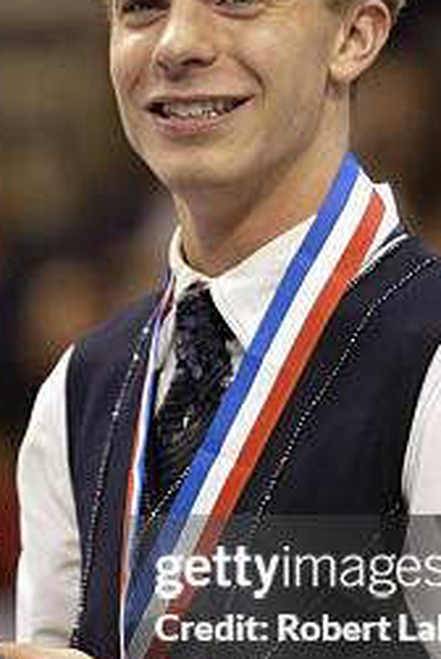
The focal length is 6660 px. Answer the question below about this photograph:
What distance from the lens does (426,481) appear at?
17.9ft

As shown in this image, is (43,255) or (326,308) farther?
(43,255)

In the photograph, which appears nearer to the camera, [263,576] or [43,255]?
[263,576]

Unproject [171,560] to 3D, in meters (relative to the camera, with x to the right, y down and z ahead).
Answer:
(-0.04, 0.20, 5.65)

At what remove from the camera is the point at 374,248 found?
19.1ft

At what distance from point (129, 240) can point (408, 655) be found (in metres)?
9.95

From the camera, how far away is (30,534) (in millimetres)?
6290

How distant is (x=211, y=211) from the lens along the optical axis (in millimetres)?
5852

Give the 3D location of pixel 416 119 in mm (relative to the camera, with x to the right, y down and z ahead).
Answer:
(438, -470, 14912)

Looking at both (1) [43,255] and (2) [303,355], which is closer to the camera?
(2) [303,355]

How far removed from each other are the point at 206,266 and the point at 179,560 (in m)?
0.40

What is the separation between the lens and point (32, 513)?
6.28 metres

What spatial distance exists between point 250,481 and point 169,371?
0.37m

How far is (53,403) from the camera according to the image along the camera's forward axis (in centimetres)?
628

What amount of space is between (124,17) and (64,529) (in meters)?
0.58

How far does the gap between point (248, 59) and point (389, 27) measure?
0.31 m

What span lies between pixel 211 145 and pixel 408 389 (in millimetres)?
318

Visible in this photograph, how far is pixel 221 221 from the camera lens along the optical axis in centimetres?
587

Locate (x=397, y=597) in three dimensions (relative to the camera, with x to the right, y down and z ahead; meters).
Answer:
(0.15, 0.22, 5.48)

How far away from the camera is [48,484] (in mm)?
6247

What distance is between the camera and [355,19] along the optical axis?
5886mm
